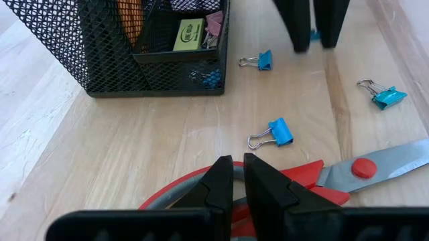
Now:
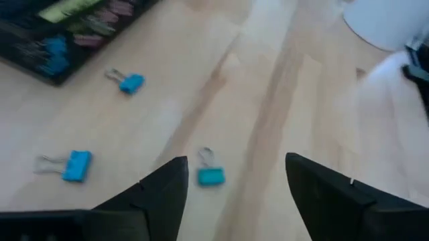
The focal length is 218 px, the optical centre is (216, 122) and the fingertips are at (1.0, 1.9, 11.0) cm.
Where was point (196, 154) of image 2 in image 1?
[356, 87]
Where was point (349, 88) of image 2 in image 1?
out of view
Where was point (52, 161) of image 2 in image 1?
[258, 137]
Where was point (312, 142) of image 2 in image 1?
out of view
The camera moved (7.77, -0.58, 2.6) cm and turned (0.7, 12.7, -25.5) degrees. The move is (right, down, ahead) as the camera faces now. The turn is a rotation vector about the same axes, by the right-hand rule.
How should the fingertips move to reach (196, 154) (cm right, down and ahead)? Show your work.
Match in image 1: (356, 87)
Lens distortion: small
Corrected for the turn = (356, 87) rotated by (-0.7, -12.7, 25.5) degrees = (297, 140)
Disparity in x = 297 - 196 = 101 px
Pixels from centre = 297 - 216 = 81 px
Depth = (focal length × move right - pixels from centre × move ahead) / disparity = (218 × 7.77 - 81 × 2.6) / 101 = (1693.86 - 210.6) / 101 = 1483.26 / 101 = 14.7 cm
Right of the camera = (x - centre x) × depth / focal length = (196 - 216) × 14.7 / 218 = -1.3 cm
Down from the camera = (y - centre y) × depth / focal length = (154 - 122) × 14.7 / 218 = 2.2 cm
From the fingertips = (right, down, depth) - fingertips = (-1.3, 2.2, 14.7) - (1.0, 1.9, 11.0) = (-2.3, 0.3, 3.7) cm
Between the fingers? no
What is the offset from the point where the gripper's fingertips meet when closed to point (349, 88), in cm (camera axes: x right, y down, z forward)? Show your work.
Match in image 1: out of view, so can't triangulate
Depth ≈ 23.5 cm
Right of the camera ≈ 14.5 cm
Down from the camera ≈ -3.7 cm
From the fingertips = (right, down, depth) - fingertips = (14.5, -3.7, 23.5) - (1.0, 1.9, 11.0) = (13.5, -5.6, 12.5) cm
Between the fingers? no
